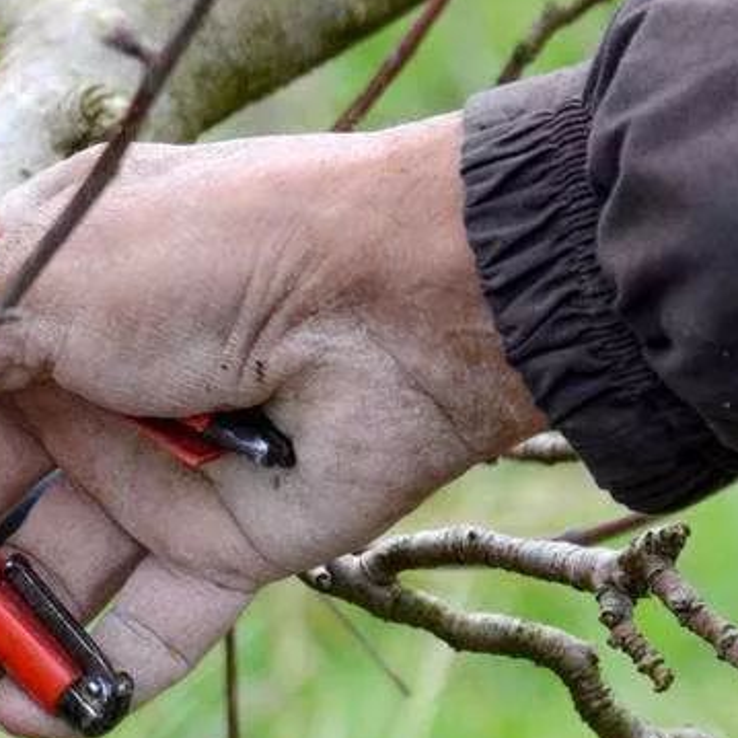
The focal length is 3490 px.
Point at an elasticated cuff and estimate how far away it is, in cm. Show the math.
Pixel: (574, 301)
Opposite edges: (486, 95), (662, 510)
Apparent size = sqrt((662 - 486)**2 + (510 - 95)**2) = 451 px
Actual size ~ 9.6 cm
Distance = focal length * actual size / apparent size = 3490 * 9.6 / 451 = 74.3 cm
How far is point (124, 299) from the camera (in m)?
0.763
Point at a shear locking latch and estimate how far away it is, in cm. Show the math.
Pixel: (81, 648)
Opposite edges: (11, 551), (114, 726)
Apparent size = sqrt((114 - 11)**2 + (726 - 551)**2) = 203 px
Actual size ~ 4.6 cm
Distance = focal length * actual size / apparent size = 3490 * 4.6 / 203 = 79.1 cm
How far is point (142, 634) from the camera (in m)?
0.817
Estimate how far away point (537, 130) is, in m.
0.751
